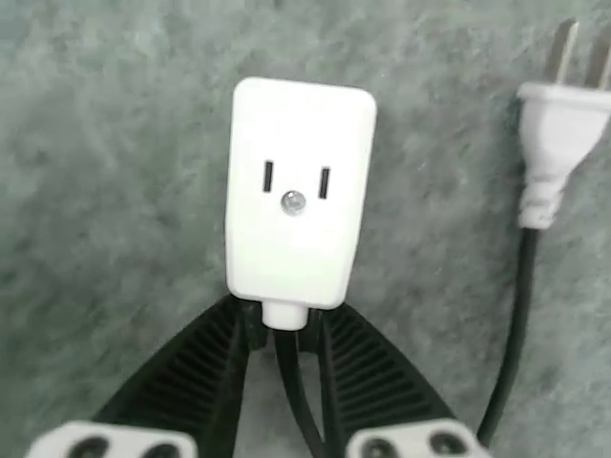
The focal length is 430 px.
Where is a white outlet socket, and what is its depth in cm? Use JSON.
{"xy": [297, 197], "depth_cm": 9.6}
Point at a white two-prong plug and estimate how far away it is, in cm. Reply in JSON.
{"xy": [556, 119], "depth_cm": 11.0}
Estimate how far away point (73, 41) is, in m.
0.10
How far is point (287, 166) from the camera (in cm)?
9.4
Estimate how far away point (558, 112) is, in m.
0.11
